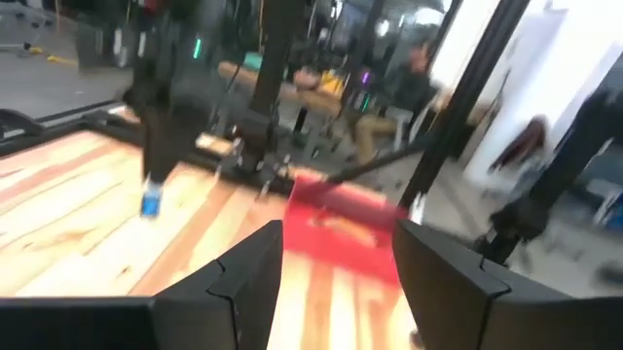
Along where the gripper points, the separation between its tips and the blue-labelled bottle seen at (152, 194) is 8.0 in.
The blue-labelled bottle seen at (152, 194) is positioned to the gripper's left.
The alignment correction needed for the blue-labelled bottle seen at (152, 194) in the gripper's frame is 7.0 in left and 2.8 in down.
